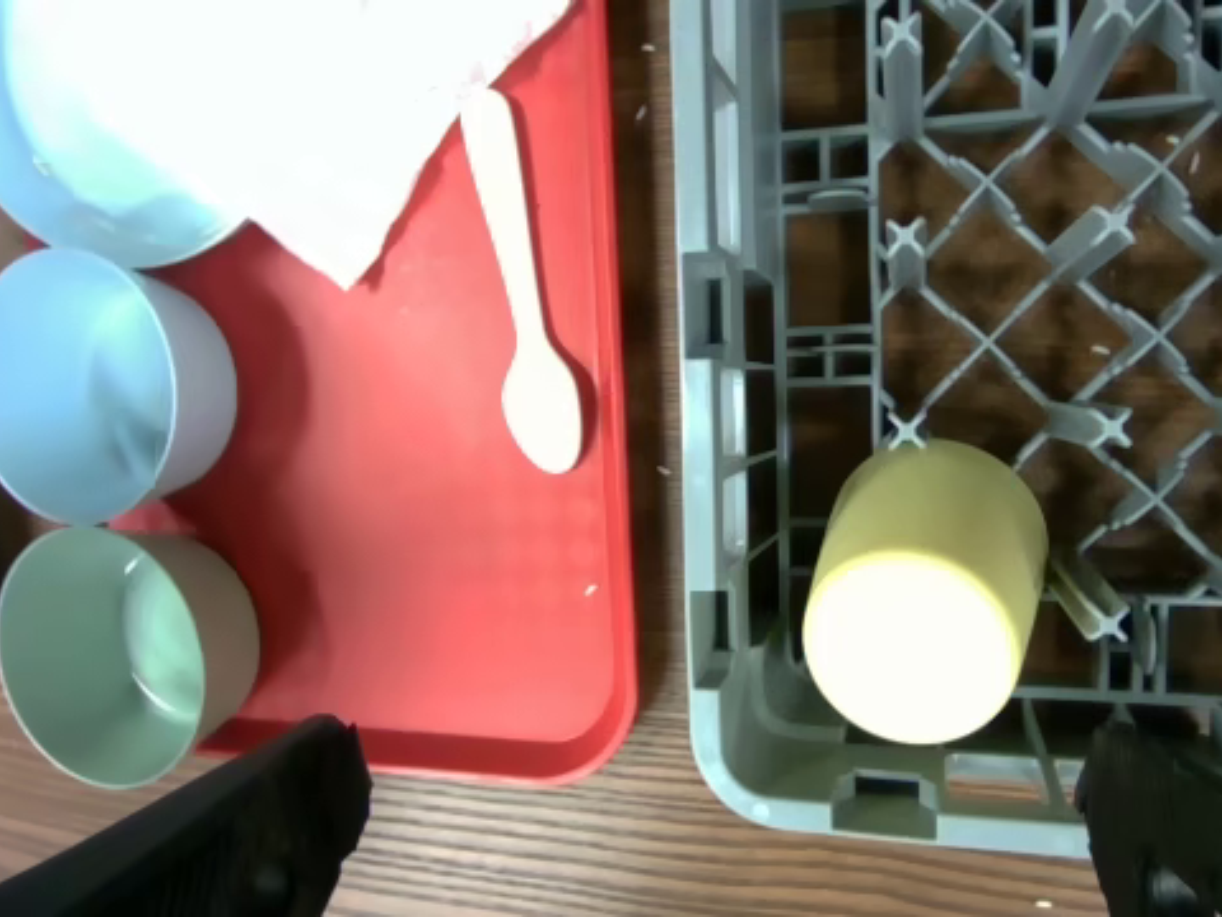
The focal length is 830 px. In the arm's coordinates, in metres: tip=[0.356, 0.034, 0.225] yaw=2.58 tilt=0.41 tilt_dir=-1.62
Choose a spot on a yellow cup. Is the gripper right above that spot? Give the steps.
Yellow cup: at (922, 592)
Where the gripper would land: (824, 545)
Error right in the picture ≈ 0.026 m
Error up in the picture ≈ -0.008 m
Picture right, in the arm's axes = (cos(yaw), sin(yaw)) = (cos(2.58), sin(2.58)) = (-0.846, 0.533)
Picture up, in the arm's axes = (-sin(yaw), cos(yaw)) = (-0.533, -0.846)
Move = error right × picture right + error up × picture up = 0.026 × (-0.846, 0.533) + (-0.008) × (-0.533, -0.846) = (-0.018, 0.021) m
Target = tip + move = (0.356, 0.034) + (-0.018, 0.021) = (0.338, 0.055) m
Distance to move = √((-0.018)² + 0.021²) = 0.028 m
Lined up (within 0.02 m)? 0.028 ≥ 0.02, so no
